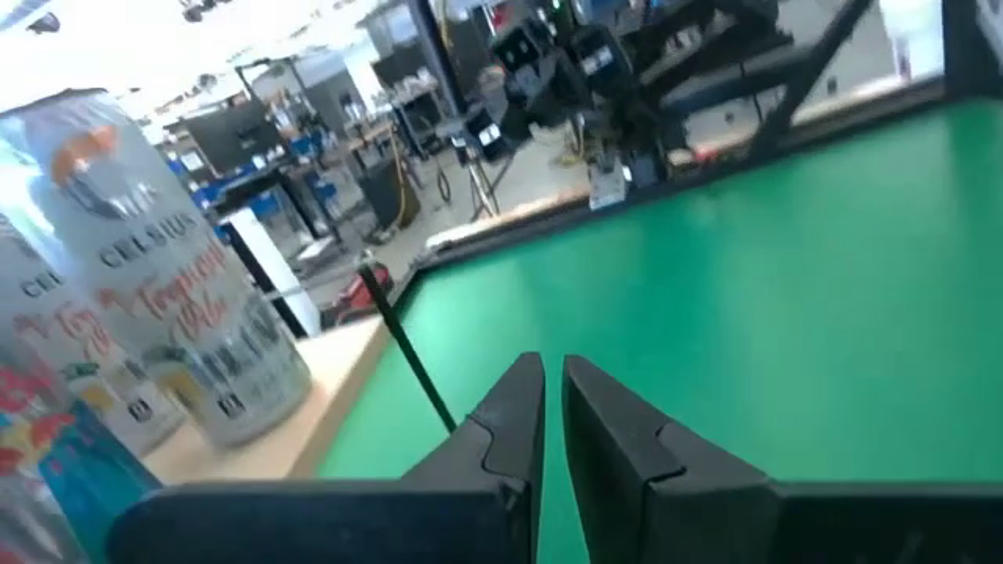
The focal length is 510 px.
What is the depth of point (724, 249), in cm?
48.8
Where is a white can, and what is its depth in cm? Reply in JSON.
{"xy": [102, 212], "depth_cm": 19.2}
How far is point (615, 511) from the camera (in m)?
0.07
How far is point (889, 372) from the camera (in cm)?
29.5
